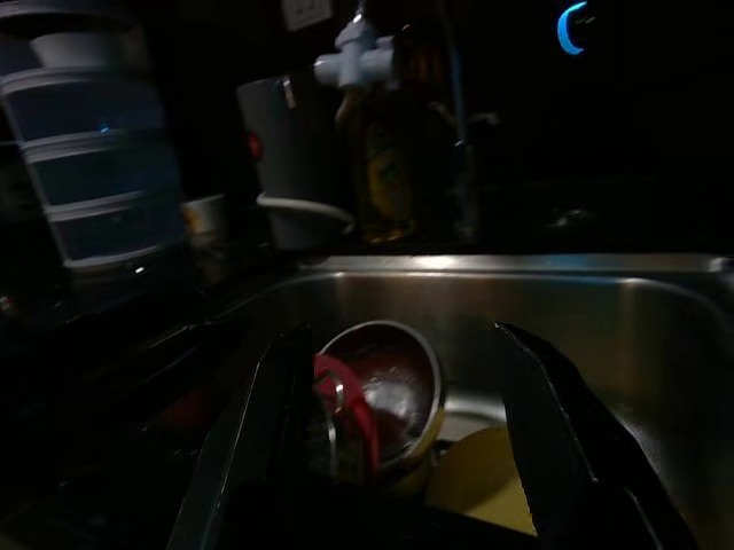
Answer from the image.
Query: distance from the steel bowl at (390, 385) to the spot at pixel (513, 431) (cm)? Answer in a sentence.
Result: The distance from the steel bowl at (390, 385) to the spot at pixel (513, 431) is 40.6 cm.
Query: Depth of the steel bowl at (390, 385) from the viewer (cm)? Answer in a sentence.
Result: The estimated depth of the steel bowl at (390, 385) from the camera is 48.8 cm.
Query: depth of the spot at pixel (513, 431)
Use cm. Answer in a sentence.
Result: The scene depth at the spot at pixel (513, 431) is 9.2 cm.
